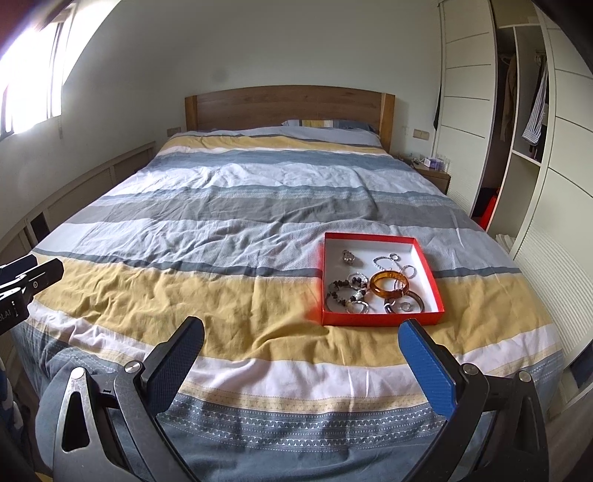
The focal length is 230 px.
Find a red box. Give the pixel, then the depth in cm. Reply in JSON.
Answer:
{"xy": [378, 318], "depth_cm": 32.2}

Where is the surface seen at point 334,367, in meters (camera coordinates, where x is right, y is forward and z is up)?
(0.043, 0.273, -0.150)

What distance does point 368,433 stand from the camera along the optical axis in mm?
199

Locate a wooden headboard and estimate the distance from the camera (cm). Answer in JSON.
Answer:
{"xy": [289, 108], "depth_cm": 164.4}

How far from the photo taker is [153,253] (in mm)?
456

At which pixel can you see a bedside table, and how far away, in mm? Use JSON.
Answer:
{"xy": [432, 174], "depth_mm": 1591}

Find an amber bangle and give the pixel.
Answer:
(390, 284)

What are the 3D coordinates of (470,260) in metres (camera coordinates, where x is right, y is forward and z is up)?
(0.414, 0.448, -0.018)

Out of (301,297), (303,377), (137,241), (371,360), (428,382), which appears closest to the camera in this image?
(428,382)

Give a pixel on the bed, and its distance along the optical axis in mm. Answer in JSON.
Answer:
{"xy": [230, 208], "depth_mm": 640}

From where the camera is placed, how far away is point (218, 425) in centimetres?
20.1

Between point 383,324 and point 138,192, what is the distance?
1037mm

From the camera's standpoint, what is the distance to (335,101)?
1.60 metres

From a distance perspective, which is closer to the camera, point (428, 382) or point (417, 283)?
point (428, 382)

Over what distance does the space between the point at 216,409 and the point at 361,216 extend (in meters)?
0.54

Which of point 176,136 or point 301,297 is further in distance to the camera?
point 176,136

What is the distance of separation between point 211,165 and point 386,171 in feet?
2.88

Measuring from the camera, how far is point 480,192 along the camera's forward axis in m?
1.26

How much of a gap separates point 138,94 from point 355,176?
2.13m

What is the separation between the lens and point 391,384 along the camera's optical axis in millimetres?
246

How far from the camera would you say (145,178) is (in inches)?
37.79

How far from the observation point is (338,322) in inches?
13.18
